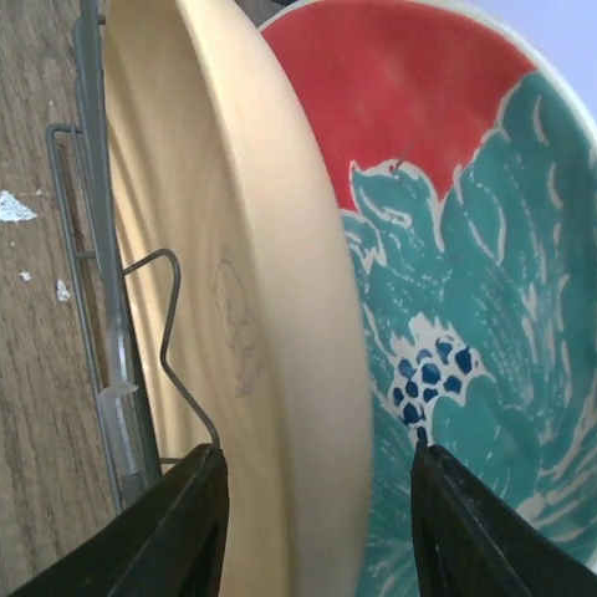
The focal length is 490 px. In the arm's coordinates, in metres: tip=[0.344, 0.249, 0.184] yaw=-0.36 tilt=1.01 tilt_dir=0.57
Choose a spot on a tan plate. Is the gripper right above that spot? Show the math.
Tan plate: pixel (235, 154)
Going straight down, the gripper lands at: (57, 459)
Offset right in the image ≈ -0.031 m (measured in the arm's xy plane; from this camera angle, the point appears right of the landing spot)
Offset up in the image ≈ 0.052 m
Image right, in the arm's axes = (cos(yaw), sin(yaw)) = (cos(-0.36), sin(-0.36)) = (0.936, -0.352)
Image up, in the arm's axes = (-sin(yaw), cos(yaw)) = (0.352, 0.936)
Move = offset right · image right + offset up · image up = -0.031 · (0.936, -0.352) + 0.052 · (0.352, 0.936) = (-0.011, 0.060) m
Goal = tip + move = (0.344, 0.249) + (-0.011, 0.060) = (0.333, 0.309) m
Distance to move = √((-0.011)² + 0.060²) = 0.061 m
Lined up (within 0.02 m)? 0.061 ≥ 0.02, so no
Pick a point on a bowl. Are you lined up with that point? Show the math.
Bowl: pixel (506, 274)
Going straight down, the gripper lands at: (57, 459)
Offset right in the image ≈ 0.051 m
Offset up in the image ≈ 0.050 m
Image right, in the arm's axes = (cos(yaw), sin(yaw)) = (cos(-0.36), sin(-0.36)) = (0.936, -0.352)
Image up, in the arm's axes = (-sin(yaw), cos(yaw)) = (0.352, 0.936)
Move = offset right · image right + offset up · image up = 0.051 · (0.936, -0.352) + 0.050 · (0.352, 0.936) = (0.065, 0.029) m
Goal = tip + move = (0.344, 0.249) + (0.065, 0.029) = (0.409, 0.278) m
Distance to move = √(0.065² + 0.029²) = 0.071 m
Lined up (within 0.02 m)? 0.071 ≥ 0.02, so no
